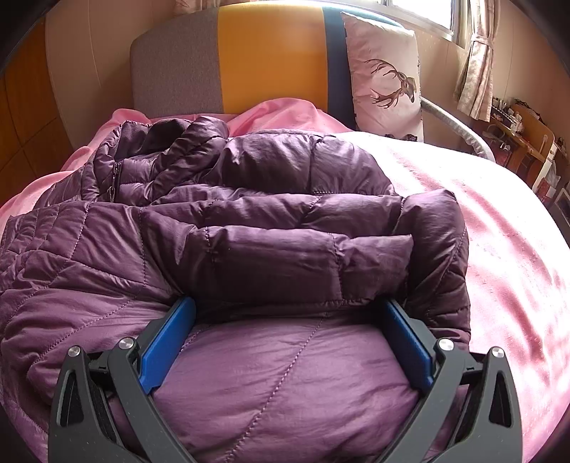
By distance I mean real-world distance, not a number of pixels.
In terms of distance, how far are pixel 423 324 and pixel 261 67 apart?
823mm

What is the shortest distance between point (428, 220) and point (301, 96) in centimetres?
76.4

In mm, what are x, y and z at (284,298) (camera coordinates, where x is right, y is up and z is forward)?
(0, -24, 85)

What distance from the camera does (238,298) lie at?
0.292 feet

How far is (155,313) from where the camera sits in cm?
8.5

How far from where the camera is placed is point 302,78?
623 millimetres

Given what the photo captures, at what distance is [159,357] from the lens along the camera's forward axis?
62mm

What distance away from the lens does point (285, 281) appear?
8.2cm

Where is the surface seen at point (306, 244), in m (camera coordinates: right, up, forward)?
(0.008, -0.002, 0.082)

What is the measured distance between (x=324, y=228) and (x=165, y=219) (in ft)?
0.245

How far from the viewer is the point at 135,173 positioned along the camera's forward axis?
142 millimetres

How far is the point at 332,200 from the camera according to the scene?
102 millimetres

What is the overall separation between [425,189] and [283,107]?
59.4cm

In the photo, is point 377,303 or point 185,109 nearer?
point 377,303

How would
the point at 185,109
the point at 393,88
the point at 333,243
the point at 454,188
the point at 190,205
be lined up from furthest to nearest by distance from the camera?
1. the point at 185,109
2. the point at 393,88
3. the point at 454,188
4. the point at 190,205
5. the point at 333,243

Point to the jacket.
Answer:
(249,220)

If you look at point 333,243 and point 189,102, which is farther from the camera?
point 189,102

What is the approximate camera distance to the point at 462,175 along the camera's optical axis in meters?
0.194
